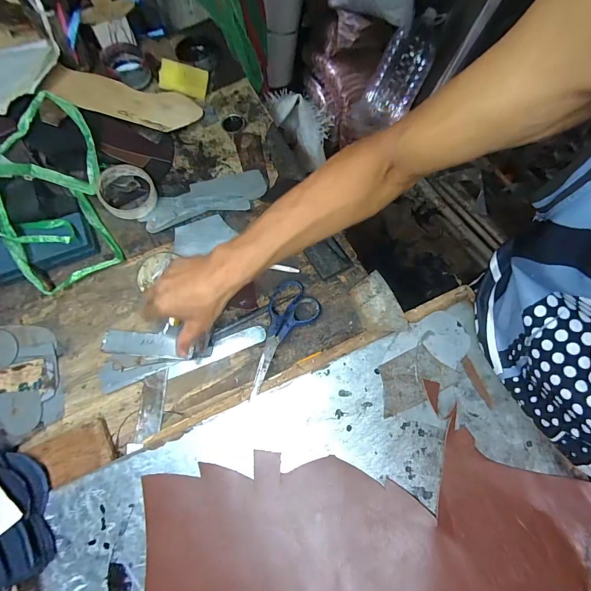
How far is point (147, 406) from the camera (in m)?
0.457
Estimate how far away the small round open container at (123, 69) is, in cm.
62.0
